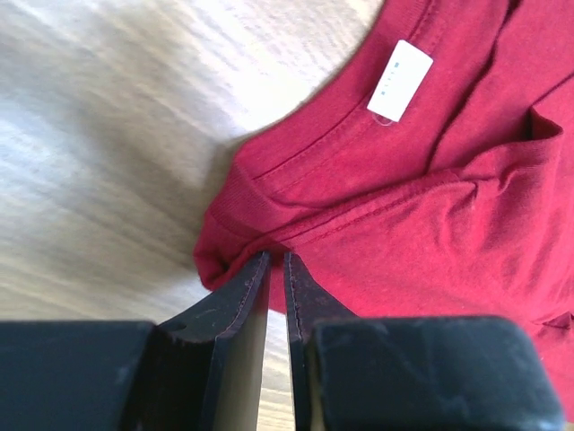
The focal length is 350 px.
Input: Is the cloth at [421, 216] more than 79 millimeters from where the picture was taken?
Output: Yes.
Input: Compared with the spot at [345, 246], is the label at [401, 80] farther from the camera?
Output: No.
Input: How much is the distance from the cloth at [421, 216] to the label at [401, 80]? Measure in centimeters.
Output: About 6.4 centimeters.
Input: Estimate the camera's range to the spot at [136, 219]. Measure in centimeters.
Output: About 12.6 centimeters.
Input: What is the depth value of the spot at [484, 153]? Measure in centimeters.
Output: About 16.5 centimeters.
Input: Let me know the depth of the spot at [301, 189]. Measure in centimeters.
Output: About 14.4 centimeters.
